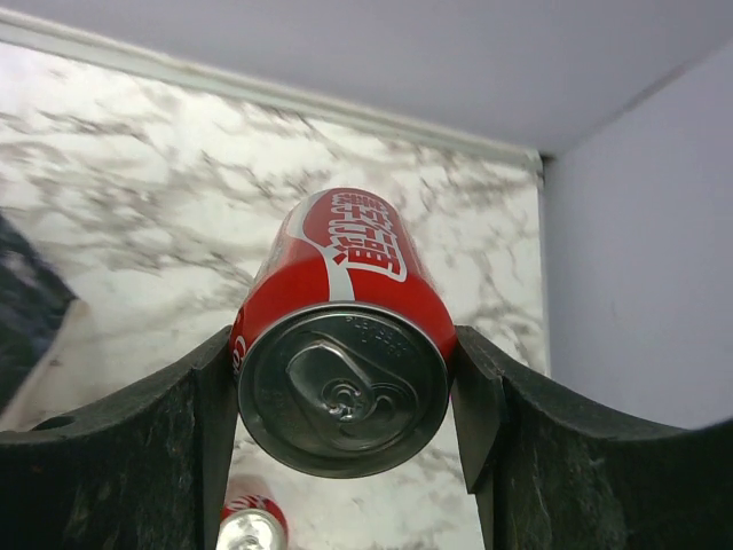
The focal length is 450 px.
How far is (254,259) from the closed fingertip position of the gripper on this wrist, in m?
0.378

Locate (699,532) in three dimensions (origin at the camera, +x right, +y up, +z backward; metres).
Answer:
(0.031, -0.024, -0.043)

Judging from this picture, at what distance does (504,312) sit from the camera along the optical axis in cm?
59.6

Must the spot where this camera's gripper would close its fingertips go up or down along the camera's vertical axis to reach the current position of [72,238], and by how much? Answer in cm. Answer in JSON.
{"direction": "up", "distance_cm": 5.7}

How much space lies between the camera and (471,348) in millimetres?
118

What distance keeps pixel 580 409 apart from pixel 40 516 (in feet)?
0.265

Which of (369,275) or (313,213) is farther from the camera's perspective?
(313,213)

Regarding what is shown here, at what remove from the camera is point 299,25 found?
0.481 m

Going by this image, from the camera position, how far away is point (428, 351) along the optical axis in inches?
4.44

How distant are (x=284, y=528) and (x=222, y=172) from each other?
37.2 cm

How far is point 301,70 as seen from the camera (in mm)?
547

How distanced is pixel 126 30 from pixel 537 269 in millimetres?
588

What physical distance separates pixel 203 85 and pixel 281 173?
140 mm

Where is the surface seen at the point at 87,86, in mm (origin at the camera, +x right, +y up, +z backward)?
(-308, 209, -489)

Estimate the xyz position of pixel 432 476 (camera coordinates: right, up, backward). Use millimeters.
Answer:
(73, -227, -513)

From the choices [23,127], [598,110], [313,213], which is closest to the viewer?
[313,213]

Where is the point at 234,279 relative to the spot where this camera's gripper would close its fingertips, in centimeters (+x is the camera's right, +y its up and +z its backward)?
(-14.0, 1.6, -34.3)

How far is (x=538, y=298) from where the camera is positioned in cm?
61.9

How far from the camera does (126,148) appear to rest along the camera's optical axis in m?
0.487

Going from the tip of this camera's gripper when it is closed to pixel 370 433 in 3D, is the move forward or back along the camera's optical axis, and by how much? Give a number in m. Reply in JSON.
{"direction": "back", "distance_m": 0.031}

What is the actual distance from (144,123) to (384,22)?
28.5cm

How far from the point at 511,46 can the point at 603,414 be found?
1.689 feet

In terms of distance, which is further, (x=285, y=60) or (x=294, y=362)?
(x=285, y=60)

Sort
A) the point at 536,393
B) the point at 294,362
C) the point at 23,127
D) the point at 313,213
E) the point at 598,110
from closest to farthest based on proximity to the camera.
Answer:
the point at 536,393, the point at 294,362, the point at 313,213, the point at 23,127, the point at 598,110

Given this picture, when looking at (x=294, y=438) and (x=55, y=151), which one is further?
(x=55, y=151)

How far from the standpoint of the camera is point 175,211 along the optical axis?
19.23 inches

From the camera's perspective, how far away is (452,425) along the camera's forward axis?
21.05 inches
